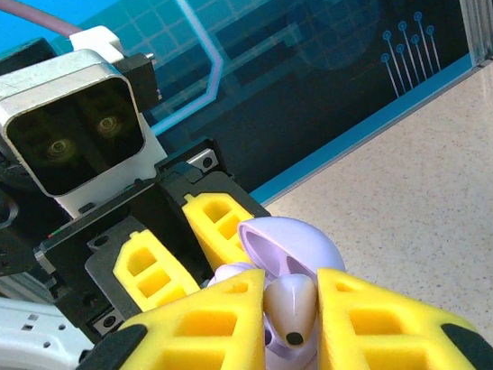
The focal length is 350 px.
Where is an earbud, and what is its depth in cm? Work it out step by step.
Pixel: (289, 301)
Endpoints: (290, 274), (290, 346)
Size in pixels = 346 - 274 = 72 px
Real size ~ 1.6 cm
Depth = focal length * real size / size in pixels = 350 * 1.6 / 72 = 7.8 cm
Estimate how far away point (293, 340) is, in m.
0.082
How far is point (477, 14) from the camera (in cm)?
70.9
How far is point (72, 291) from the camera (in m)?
0.151
